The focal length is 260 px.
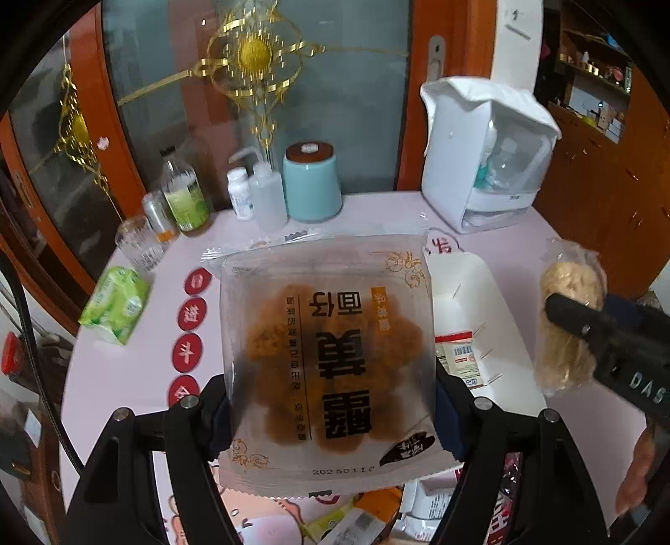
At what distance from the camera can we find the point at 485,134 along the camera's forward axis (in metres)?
0.284

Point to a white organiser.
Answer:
[485,155]

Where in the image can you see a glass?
(140, 247)

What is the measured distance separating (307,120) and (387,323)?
48.1 cm

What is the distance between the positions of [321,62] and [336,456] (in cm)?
52.7

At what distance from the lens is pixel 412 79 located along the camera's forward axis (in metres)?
0.364

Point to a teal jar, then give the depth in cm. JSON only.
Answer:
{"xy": [312, 182], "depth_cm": 41.0}

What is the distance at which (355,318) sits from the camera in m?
0.088

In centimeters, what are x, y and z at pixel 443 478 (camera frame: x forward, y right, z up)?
(20.9, 12.4, -21.6)

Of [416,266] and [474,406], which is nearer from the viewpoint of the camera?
[474,406]

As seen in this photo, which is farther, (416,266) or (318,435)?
(416,266)

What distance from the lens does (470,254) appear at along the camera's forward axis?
0.301 m

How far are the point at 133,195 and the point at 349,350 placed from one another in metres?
0.605

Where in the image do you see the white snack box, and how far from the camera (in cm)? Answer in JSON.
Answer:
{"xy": [472, 294], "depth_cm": 31.6}

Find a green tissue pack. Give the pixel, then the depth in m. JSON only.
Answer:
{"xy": [115, 304], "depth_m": 0.316}

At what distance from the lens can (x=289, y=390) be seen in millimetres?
79

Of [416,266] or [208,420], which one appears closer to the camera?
[208,420]

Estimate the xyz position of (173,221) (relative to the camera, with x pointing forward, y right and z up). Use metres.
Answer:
(0.438, -0.322, 0.127)

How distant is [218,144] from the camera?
42.7cm

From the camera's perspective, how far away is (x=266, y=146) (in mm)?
449

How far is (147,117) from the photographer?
1.076 feet
